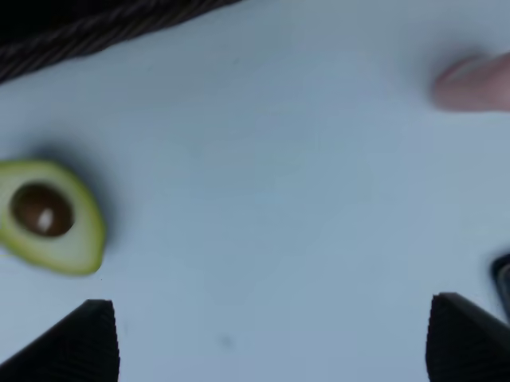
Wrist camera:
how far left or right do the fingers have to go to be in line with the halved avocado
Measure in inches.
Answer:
left: 5.4
